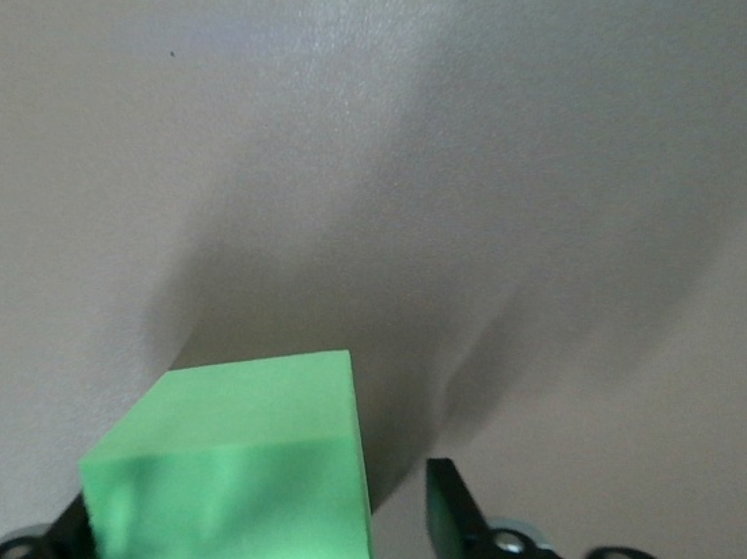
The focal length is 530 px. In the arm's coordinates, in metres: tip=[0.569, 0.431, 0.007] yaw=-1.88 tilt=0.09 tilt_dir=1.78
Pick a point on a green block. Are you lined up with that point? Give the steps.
Green block: pixel (226, 489)
Spot straight below the gripper: (284, 456)
Error right in the picture ≈ -0.003 m
Error up in the picture ≈ 0.026 m (measured in the arm's xy plane; from this camera angle, the point appears below the landing spot)
Picture right, in the arm's axes = (cos(yaw), sin(yaw)) = (cos(-1.88), sin(-1.88)) = (-0.304, -0.953)
Picture up, in the arm's axes = (-sin(yaw), cos(yaw)) = (0.953, -0.304)
Move = error right × picture right + error up × picture up = -0.003 × (-0.304, -0.953) + 0.026 × (0.953, -0.304) = (0.026, -0.005) m
Target = tip + move = (0.569, 0.431) + (0.026, -0.005) = (0.595, 0.426) m
Length of the move = √(0.026² + (-0.005)²) = 0.026 m
Lined up (within 0.02 m)? 0.026 ≥ 0.02, so no
